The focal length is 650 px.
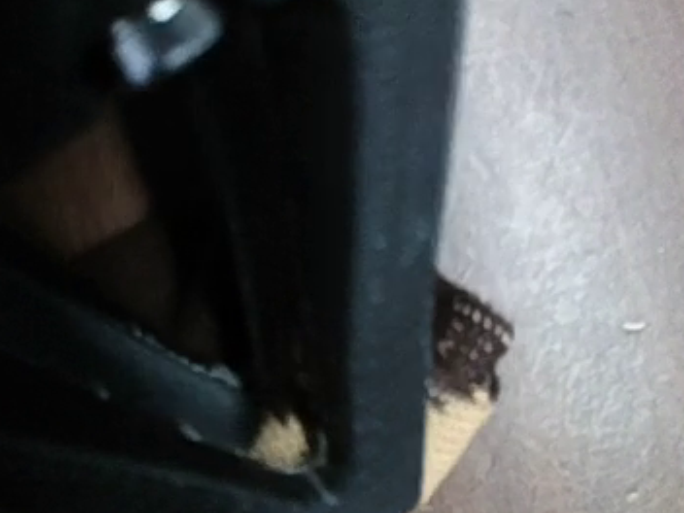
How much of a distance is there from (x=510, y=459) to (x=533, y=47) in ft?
0.218

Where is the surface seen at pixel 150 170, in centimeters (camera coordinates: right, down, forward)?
(-2.8, -1.3, 9.4)

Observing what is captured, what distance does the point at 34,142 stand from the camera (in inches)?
1.24

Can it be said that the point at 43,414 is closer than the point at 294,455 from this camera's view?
Yes

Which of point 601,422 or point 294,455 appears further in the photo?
point 601,422

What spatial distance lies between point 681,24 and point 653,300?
0.156ft

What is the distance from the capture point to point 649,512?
0.108m

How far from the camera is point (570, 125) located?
99 mm

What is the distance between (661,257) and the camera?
0.103m

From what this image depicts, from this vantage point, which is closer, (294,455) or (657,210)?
(294,455)

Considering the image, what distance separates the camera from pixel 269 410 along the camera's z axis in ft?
0.221

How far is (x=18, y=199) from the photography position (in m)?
0.092

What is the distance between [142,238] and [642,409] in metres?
0.088

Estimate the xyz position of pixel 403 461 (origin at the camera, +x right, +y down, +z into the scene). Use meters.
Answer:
(0.007, 0.021, 0.066)

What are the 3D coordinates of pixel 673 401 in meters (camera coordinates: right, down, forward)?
(0.060, 0.025, 0.106)

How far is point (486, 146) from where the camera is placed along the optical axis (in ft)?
0.322

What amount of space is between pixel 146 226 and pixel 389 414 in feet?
0.169

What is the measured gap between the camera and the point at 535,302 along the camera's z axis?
3.99 inches

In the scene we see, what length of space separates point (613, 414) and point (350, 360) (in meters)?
0.071

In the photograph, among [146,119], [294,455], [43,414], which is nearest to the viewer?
[43,414]

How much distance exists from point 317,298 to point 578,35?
0.071 meters

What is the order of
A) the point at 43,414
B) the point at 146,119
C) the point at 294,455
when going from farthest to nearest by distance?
1. the point at 146,119
2. the point at 294,455
3. the point at 43,414

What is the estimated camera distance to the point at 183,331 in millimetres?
96
